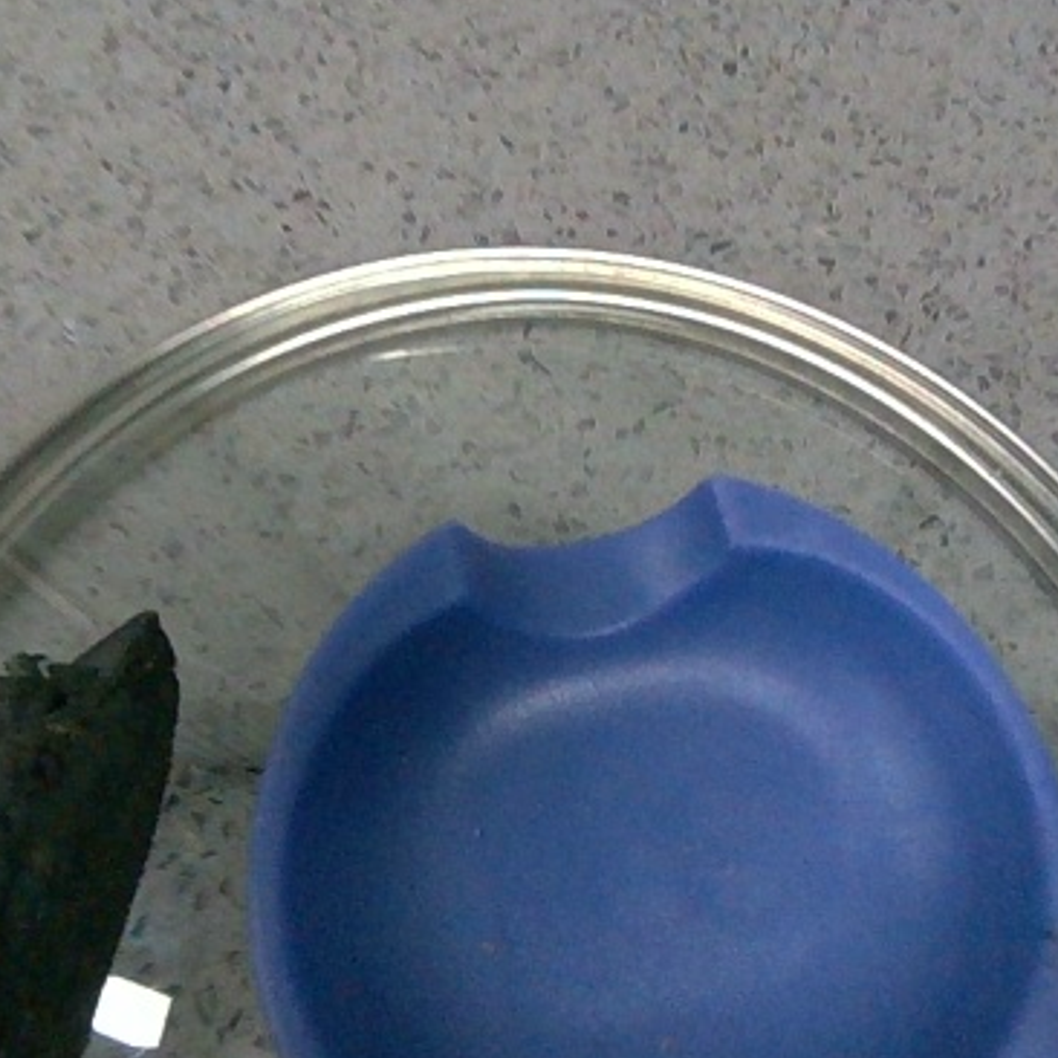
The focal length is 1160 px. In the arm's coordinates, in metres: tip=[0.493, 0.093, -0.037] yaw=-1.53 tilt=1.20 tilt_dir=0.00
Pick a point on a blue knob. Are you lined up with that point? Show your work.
Blue knob: at (666, 851)
Going straight down, the gripper lands at: (664, 660)
Offset right in the image ≈ -0.002 m
Offset up in the image ≈ -0.018 m
Image right, in the arm's axes = (cos(yaw), sin(yaw)) = (cos(-1.53), sin(-1.53)) = (0.041, -0.999)
Image up, in the arm's axes = (-sin(yaw), cos(yaw)) = (0.999, 0.041)
Move = offset right × image right + offset up × image up = -0.002 × (0.041, -0.999) + (-0.018) × (0.999, 0.041) = (-0.018, 0.001) m
Goal = tip + move = (0.493, 0.093) + (-0.018, 0.001) = (0.475, 0.094) m
Distance to move = √((-0.018)² + 0.001²) = 0.018 m
Lined up (within 0.02 m)? 0.018 < 0.02, so yes
